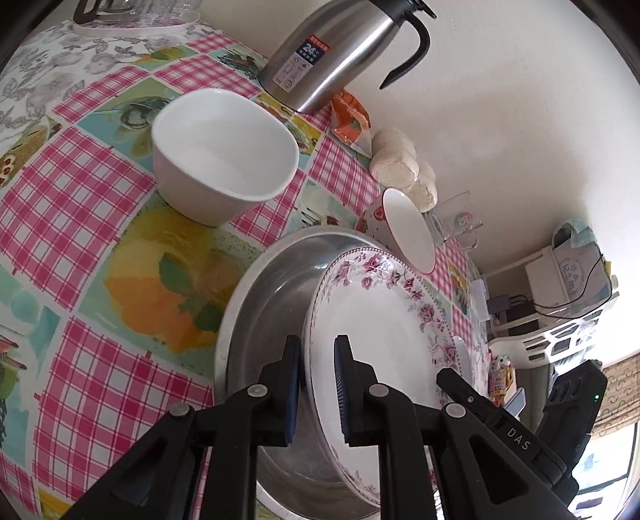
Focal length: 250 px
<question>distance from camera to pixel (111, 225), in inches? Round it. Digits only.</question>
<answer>5</answer>
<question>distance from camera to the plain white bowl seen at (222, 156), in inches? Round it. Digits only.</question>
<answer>8</answer>
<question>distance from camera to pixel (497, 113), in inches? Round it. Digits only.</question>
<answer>15</answer>
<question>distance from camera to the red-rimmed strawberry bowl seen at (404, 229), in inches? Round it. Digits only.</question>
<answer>13</answer>
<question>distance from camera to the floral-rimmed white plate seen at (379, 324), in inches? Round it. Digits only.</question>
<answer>8</answer>
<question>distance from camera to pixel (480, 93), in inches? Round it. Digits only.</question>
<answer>14</answer>
